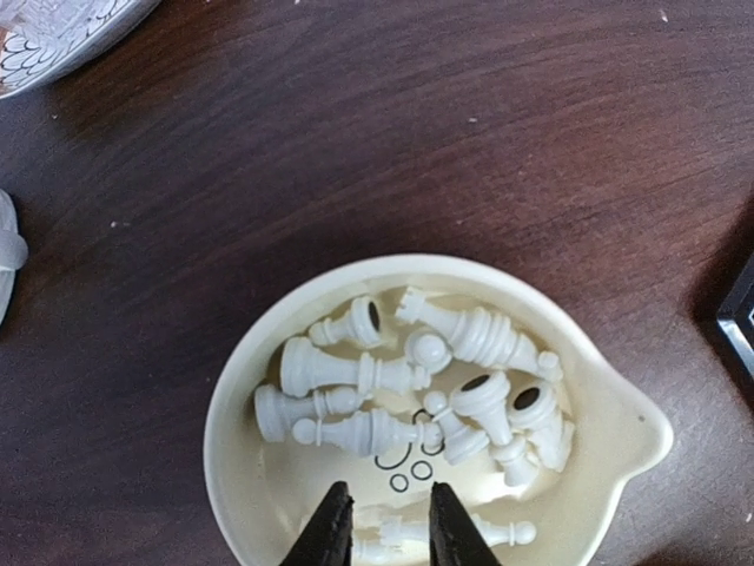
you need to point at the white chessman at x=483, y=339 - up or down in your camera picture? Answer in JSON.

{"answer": "up"}

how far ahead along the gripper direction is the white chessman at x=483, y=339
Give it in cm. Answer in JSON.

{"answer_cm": 3.7}

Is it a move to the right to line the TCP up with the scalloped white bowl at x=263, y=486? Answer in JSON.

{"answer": false}

